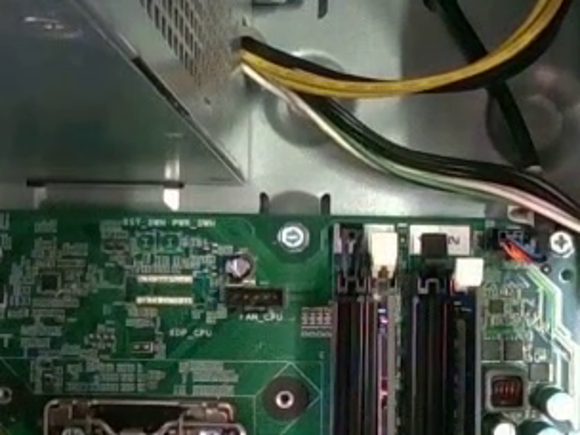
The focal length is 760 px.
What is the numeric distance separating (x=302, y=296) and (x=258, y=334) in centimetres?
1.6

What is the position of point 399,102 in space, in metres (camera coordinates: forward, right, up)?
(0.217, 0.032, 0.033)

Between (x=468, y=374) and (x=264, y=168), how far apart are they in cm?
8.1

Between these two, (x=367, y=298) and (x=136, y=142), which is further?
(x=367, y=298)

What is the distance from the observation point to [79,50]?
0.289 ft

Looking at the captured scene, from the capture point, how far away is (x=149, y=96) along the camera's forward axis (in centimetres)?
11.0

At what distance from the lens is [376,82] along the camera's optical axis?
177 millimetres

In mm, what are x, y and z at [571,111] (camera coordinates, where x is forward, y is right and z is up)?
(214, 81, 31)

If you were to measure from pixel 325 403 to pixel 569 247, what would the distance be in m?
0.078

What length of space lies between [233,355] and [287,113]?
70 mm

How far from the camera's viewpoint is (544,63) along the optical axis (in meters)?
0.216

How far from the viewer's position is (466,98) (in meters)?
0.216

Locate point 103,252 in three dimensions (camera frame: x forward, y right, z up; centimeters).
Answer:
(20.8, -5.0, -1.0)

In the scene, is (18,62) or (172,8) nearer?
(18,62)

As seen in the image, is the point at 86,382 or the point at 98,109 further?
the point at 86,382

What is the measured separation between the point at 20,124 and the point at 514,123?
0.441ft

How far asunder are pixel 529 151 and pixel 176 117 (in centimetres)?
12.1

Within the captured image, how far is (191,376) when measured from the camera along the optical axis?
20.4cm

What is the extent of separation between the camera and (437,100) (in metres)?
0.217

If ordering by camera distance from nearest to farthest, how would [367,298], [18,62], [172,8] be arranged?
[18,62]
[172,8]
[367,298]

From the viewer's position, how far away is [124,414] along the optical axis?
0.664 feet

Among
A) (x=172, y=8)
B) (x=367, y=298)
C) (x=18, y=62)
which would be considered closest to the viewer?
(x=18, y=62)

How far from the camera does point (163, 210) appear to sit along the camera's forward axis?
0.209 meters
